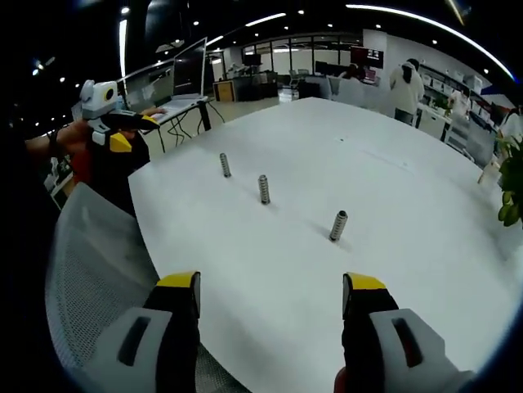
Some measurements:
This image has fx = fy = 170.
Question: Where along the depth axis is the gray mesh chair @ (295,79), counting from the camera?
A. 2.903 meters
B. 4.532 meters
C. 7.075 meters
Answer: B. 4.532 meters

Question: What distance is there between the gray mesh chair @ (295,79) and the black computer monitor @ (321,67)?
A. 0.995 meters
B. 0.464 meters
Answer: A. 0.995 meters

